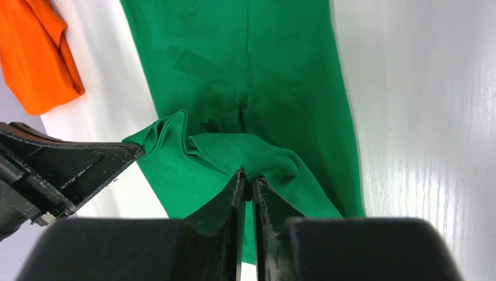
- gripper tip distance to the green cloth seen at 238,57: 12 centimeters.
